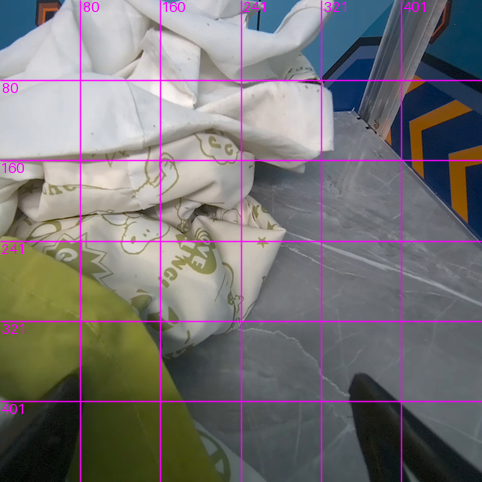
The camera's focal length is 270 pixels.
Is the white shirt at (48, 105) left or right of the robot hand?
Left.

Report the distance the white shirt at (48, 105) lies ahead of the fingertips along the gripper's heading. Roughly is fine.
9 cm.

